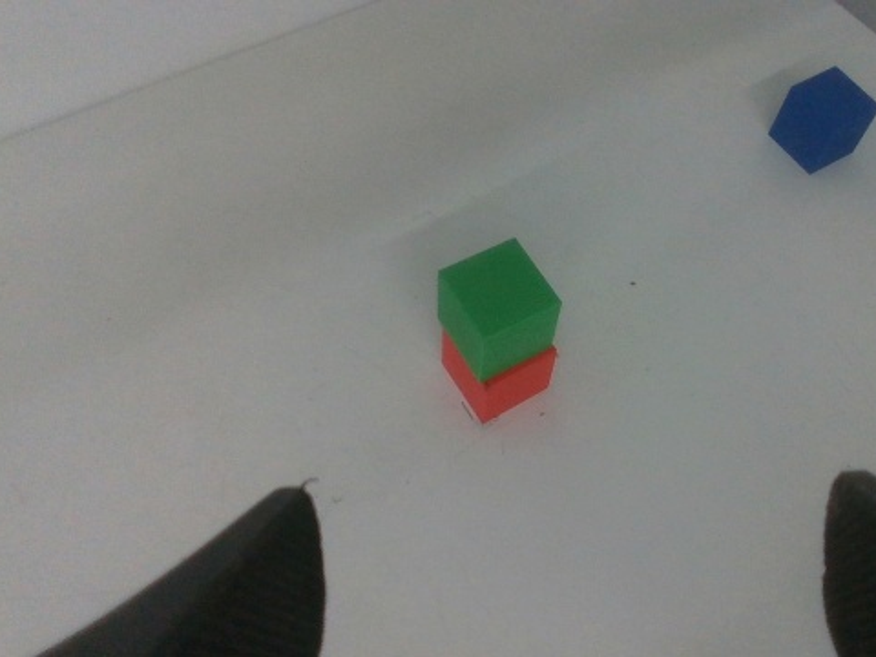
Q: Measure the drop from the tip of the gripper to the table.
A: 0.36 meters
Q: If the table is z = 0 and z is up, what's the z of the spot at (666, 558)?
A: 0.00 meters
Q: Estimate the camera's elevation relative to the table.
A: 0.47 meters
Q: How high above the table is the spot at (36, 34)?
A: 0.07 meters
